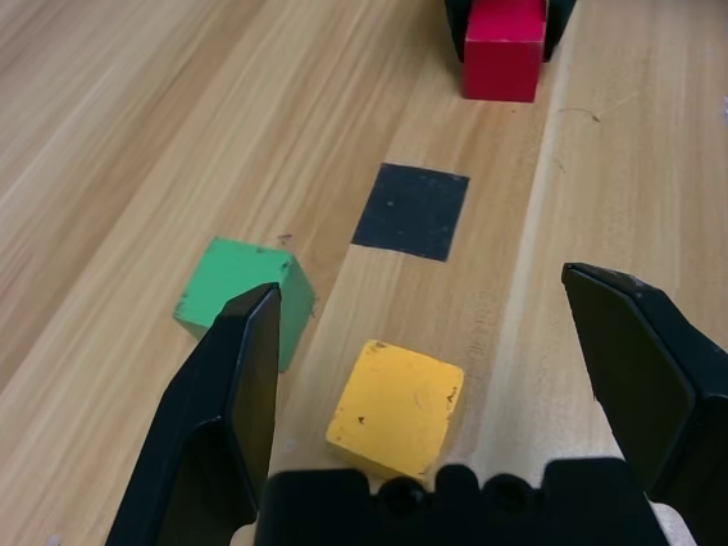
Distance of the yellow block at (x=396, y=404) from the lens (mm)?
~178 mm
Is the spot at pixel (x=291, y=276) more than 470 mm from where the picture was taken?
nope
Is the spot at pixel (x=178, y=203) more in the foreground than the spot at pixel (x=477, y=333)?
nope
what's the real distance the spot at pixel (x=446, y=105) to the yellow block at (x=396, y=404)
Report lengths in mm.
~196 mm
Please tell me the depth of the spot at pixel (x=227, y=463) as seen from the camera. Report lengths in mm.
~80 mm
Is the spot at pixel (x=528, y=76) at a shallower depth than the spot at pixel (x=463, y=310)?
nope
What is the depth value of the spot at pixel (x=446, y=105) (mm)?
~302 mm
